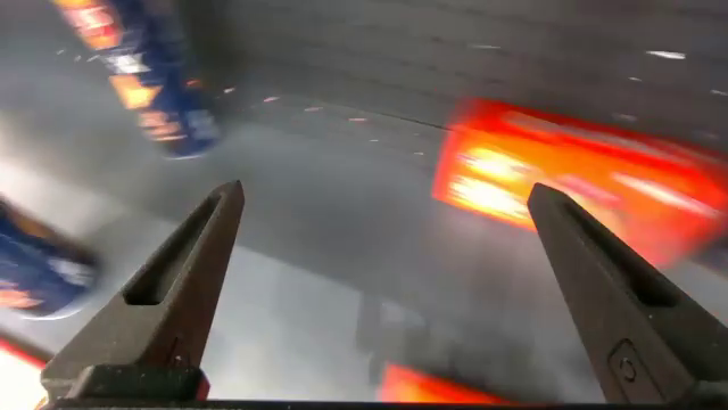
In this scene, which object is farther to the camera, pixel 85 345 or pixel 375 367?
pixel 375 367

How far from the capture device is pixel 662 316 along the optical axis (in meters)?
0.073

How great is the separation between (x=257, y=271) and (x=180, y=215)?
0.113m

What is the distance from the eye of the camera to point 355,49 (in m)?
0.407

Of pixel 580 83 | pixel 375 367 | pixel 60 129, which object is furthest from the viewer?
pixel 60 129

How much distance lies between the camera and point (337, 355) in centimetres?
30.6

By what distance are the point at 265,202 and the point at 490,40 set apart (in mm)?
277

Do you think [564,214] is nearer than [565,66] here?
Yes

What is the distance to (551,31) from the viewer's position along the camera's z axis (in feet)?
1.071

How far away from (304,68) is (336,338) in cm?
30.9

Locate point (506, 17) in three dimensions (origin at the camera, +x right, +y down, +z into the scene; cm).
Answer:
(12.9, -16.6, 33.1)

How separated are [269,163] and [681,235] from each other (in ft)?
1.358

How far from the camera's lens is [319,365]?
302 mm

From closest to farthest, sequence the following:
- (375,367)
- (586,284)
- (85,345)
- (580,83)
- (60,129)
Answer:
(85,345) < (586,284) < (375,367) < (580,83) < (60,129)

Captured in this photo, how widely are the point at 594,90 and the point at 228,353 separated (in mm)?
404

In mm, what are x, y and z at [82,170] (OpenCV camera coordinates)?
(-327, -39, 433)

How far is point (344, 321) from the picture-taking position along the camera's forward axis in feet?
1.062

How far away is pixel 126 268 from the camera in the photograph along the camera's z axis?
357 millimetres

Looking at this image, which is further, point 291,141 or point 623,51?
point 291,141

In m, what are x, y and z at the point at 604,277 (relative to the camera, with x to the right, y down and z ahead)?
(0.055, 0.017, 0.084)

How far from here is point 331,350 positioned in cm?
30.9

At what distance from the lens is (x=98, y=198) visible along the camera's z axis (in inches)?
16.00

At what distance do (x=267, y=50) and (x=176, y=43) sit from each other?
108mm
